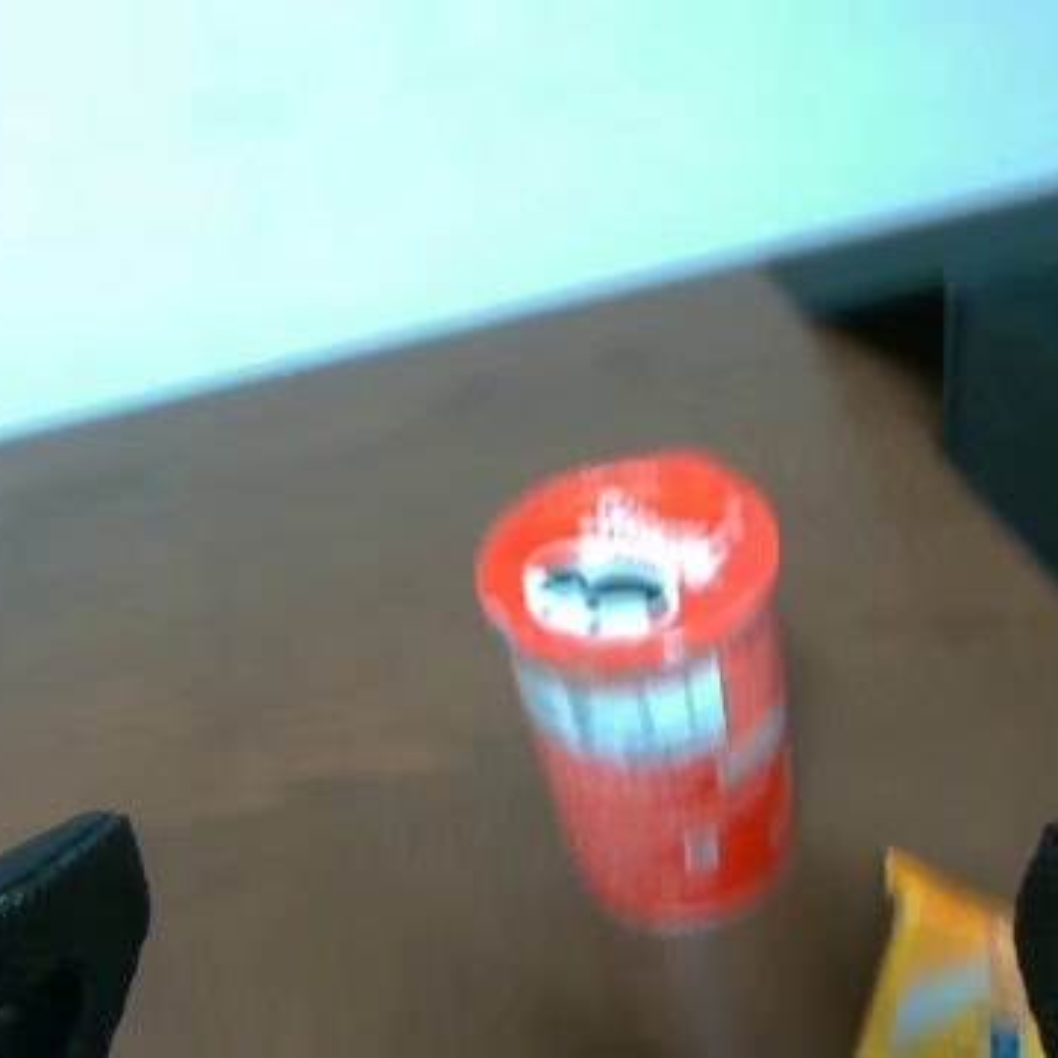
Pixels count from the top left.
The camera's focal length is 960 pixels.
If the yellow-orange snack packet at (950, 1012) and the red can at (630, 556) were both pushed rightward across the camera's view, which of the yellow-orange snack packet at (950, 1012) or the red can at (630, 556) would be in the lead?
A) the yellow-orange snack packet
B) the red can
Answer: A) the yellow-orange snack packet
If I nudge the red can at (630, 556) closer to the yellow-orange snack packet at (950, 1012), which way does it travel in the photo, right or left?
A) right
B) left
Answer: A) right
